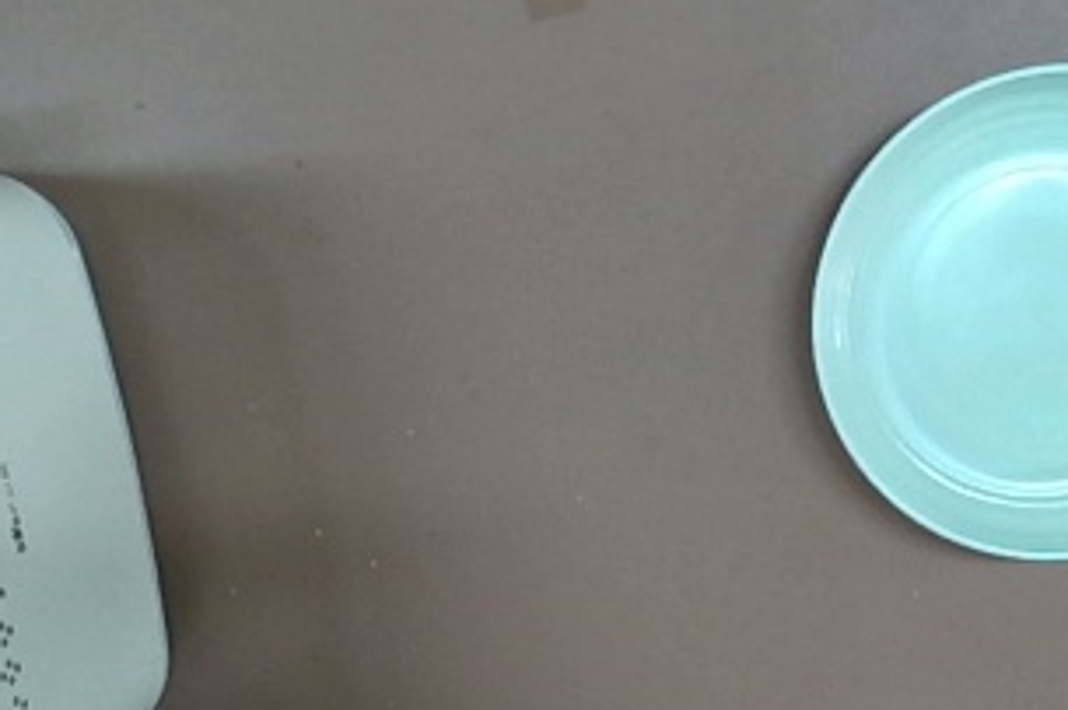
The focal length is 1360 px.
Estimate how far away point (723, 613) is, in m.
0.601
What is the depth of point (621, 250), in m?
0.571
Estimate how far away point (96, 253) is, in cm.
57.5
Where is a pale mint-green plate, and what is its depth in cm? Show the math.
Position in the image: (1059, 278)
Opposite edges: (1059, 68), (1059, 557)
Span in pixels = 557 - 68 = 489 px
True span ≈ 20.0 cm
Depth = focal length · true span / span in pixels = 1360 · 20.0 / 489 = 55.6 cm
